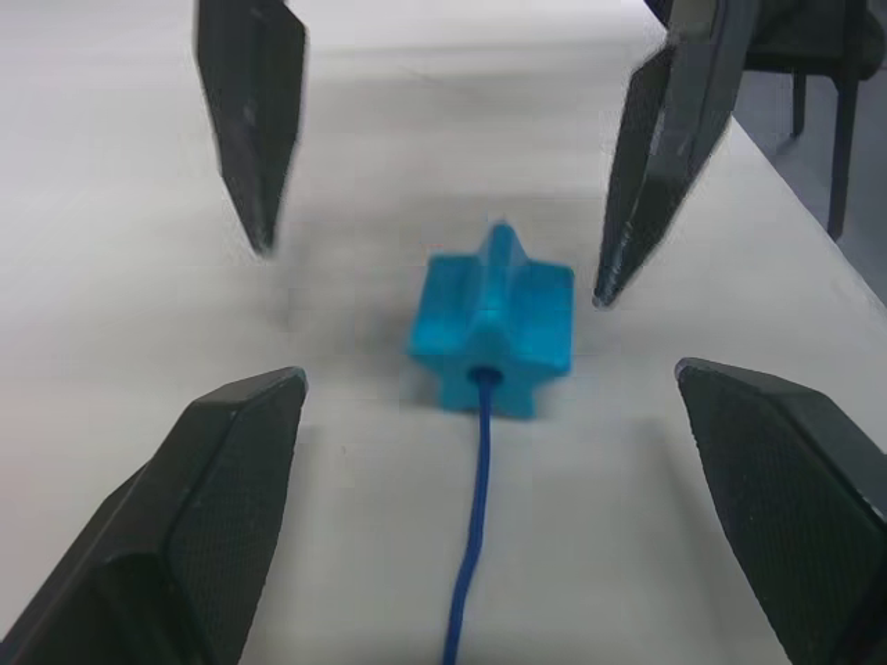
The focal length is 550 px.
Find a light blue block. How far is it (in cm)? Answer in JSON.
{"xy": [496, 305], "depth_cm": 9.5}
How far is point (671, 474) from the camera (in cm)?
10.2
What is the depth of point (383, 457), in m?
0.108
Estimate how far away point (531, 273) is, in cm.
11.0
